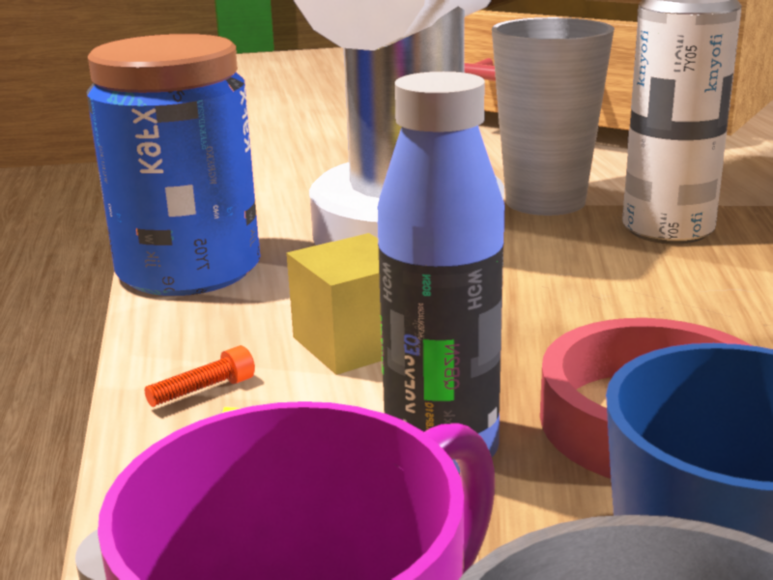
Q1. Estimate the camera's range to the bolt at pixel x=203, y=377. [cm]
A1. 43cm

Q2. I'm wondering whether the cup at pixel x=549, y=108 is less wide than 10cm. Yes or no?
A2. yes

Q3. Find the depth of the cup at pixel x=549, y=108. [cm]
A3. 58cm

